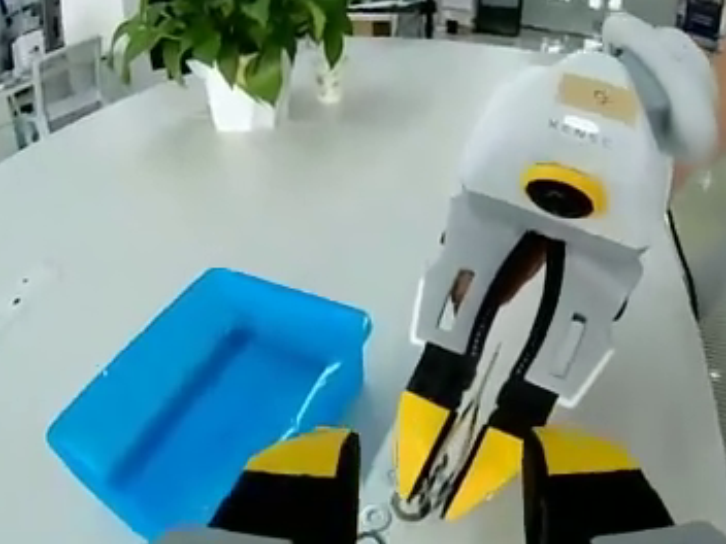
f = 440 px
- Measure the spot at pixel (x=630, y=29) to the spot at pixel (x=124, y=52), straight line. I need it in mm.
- Approximately 622 millimetres
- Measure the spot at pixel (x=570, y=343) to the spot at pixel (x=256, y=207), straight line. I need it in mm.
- Approximately 375 millimetres
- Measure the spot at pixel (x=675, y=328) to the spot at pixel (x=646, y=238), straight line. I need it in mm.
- Approximately 219 millimetres
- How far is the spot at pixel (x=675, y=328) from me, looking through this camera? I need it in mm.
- Approximately 278 millimetres
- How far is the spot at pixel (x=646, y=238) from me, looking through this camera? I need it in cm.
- Approximately 12.7 centimetres
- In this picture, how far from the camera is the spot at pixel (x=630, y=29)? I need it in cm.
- Approximately 10.8 centimetres
